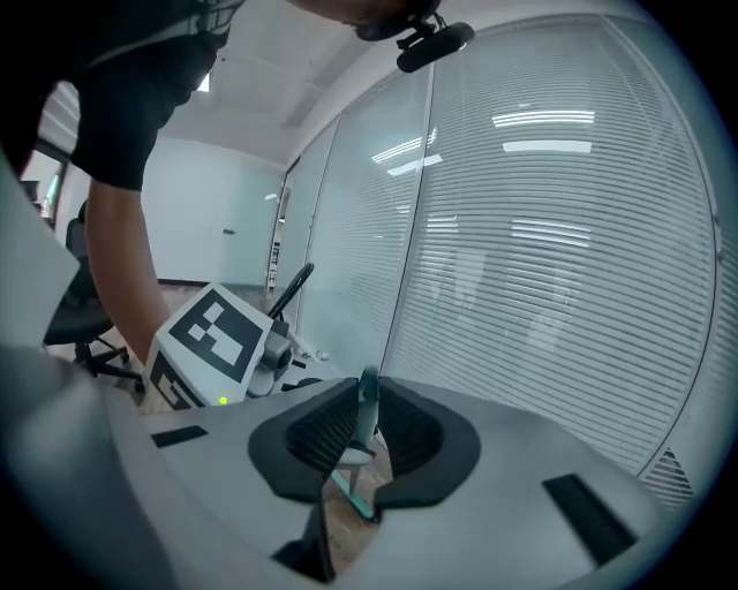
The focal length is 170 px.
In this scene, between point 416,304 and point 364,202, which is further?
point 364,202

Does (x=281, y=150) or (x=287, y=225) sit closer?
(x=287, y=225)

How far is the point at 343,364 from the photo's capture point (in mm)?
1026

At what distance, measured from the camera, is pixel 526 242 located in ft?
1.303

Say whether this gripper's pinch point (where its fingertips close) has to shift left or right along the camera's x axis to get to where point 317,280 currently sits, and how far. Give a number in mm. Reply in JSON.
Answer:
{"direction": "left", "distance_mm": 377}

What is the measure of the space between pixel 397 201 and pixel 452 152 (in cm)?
32.3

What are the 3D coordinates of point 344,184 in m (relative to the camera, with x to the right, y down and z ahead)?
(-0.162, -0.775, 1.135)

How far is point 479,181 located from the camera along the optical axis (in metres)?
0.493

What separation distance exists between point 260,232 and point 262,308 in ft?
5.360

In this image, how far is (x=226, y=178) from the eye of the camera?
228.8 centimetres

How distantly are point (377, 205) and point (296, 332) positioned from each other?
1.392 m

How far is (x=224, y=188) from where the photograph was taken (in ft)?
7.575

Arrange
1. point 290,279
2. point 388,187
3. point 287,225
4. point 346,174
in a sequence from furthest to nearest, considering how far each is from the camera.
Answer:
point 287,225 > point 290,279 > point 346,174 > point 388,187

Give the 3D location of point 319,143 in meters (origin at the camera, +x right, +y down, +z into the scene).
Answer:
(-0.546, -1.748, 1.642)

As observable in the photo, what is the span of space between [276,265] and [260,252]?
401mm

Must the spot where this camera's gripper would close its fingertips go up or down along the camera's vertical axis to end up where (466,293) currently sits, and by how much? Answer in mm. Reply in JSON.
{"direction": "up", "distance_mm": 50}

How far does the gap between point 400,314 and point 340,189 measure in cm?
100.9

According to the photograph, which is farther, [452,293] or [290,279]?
[290,279]

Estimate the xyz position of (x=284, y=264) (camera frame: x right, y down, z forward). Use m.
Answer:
(-1.078, -0.367, 2.145)

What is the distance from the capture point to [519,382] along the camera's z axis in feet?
1.261

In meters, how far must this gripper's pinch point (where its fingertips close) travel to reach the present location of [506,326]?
0.543

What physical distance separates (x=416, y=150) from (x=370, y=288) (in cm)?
71.7

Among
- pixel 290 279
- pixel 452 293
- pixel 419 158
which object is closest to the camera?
pixel 452 293

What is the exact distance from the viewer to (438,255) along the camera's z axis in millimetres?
622

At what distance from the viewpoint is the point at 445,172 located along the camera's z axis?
587mm

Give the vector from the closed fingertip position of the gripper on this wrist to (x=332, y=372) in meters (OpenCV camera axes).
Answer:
(-0.217, 0.477, 0.972)

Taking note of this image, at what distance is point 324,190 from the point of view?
54.07 inches
